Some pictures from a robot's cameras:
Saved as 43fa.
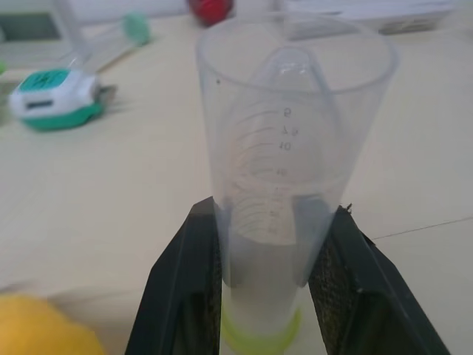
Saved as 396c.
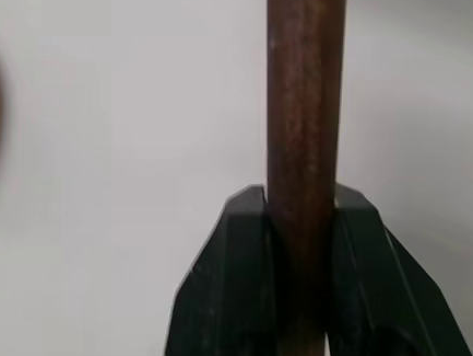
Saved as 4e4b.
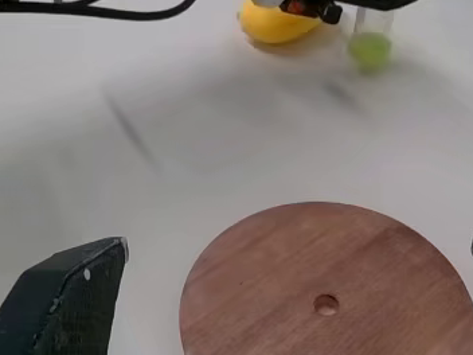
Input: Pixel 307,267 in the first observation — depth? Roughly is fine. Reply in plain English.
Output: Seen from the camera, pixel 307,267 in the first observation lies at a depth of 7 cm.
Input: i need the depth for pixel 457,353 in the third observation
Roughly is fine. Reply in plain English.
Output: Pixel 457,353 in the third observation is at a depth of 23 cm.
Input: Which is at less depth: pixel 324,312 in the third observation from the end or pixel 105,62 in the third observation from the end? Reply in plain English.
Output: When pixel 324,312 in the third observation from the end and pixel 105,62 in the third observation from the end are compared by distance to the camera, the closer is pixel 324,312 in the third observation from the end.
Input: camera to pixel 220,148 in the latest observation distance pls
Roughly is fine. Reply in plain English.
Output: From where the picture was taken, pixel 220,148 in the latest observation is about 36 cm away.
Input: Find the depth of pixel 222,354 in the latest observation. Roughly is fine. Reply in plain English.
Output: Pixel 222,354 in the latest observation has a depth from the camera of 23 cm.
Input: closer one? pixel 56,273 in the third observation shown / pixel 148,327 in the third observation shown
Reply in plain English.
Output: Between pixel 56,273 in the third observation shown and pixel 148,327 in the third observation shown, the one that comes first in depth is pixel 56,273 in the third observation shown.
